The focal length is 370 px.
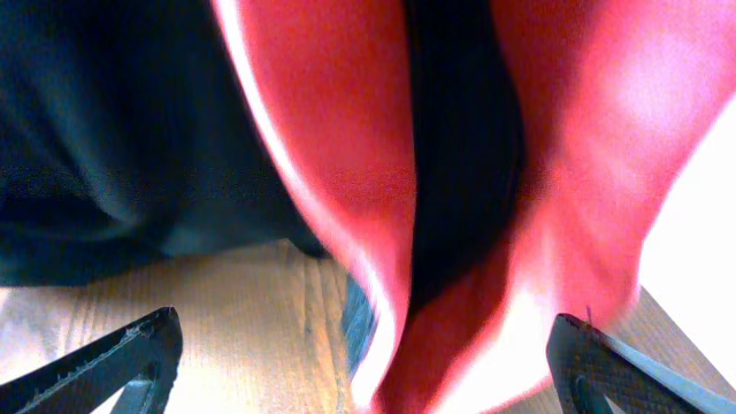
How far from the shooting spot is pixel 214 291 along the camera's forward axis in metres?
0.336

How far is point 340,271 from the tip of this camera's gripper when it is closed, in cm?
27.1

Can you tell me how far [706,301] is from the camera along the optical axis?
342 millimetres

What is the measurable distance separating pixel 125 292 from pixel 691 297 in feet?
1.715

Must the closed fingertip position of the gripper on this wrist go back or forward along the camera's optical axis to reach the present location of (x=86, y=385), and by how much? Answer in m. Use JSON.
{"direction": "back", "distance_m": 0.029}

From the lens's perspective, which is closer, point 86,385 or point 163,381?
point 86,385

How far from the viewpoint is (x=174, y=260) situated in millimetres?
349

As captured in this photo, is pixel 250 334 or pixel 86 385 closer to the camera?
pixel 86 385

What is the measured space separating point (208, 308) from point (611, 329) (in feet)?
1.239

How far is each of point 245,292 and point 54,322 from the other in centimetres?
15.1

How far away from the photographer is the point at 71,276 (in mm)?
320

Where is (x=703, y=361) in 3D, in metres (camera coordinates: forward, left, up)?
(0.347, -0.318, -0.147)

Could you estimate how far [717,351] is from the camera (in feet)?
1.125

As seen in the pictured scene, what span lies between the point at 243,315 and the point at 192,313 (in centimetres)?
4.3

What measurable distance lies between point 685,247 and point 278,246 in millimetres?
390

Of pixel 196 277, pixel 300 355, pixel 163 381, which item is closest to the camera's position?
pixel 163 381

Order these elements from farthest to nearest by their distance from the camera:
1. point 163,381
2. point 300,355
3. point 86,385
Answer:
point 300,355
point 163,381
point 86,385

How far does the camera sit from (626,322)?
0.365m

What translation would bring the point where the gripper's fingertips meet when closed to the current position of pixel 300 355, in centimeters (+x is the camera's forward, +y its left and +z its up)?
(21.4, 5.3, -9.0)

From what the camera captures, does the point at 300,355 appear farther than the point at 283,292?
No

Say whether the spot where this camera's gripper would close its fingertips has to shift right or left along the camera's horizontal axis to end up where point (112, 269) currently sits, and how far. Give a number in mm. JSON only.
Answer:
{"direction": "left", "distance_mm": 225}

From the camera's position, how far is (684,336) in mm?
362

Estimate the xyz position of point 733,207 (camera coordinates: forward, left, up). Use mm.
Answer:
(313, -312, -2)

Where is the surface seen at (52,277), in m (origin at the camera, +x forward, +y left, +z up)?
(0.316, 0.268, -0.062)

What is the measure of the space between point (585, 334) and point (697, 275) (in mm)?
372

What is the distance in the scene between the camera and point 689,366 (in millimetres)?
343

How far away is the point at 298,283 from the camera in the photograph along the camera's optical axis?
0.350 m
